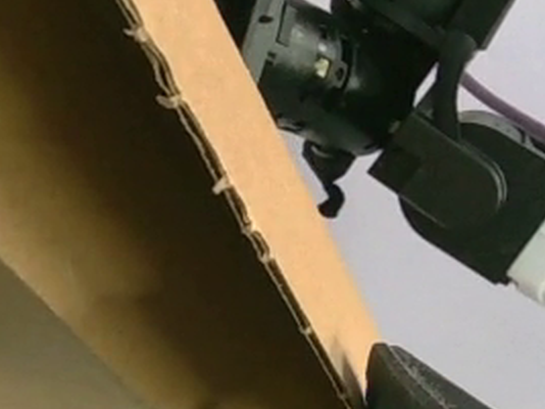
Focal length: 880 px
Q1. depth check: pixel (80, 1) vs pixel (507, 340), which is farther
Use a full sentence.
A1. Of the pair pixel (80, 1) and pixel (507, 340), the one farther out is pixel (507, 340).

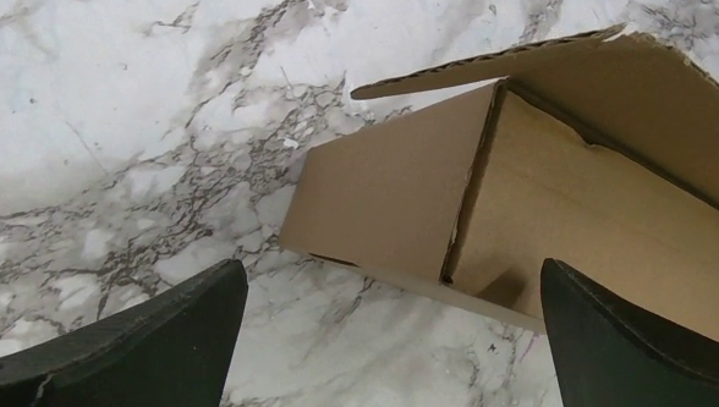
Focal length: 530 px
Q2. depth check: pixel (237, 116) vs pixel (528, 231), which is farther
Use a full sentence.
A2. Of the pair pixel (237, 116) and pixel (528, 231), the one farther out is pixel (237, 116).

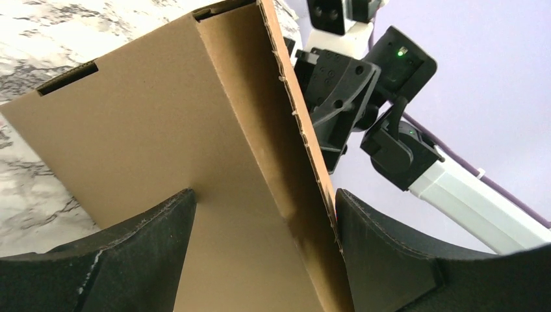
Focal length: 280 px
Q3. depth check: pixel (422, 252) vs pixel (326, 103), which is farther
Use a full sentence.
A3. Of the pair pixel (422, 252) and pixel (326, 103), the one farther out is pixel (326, 103).

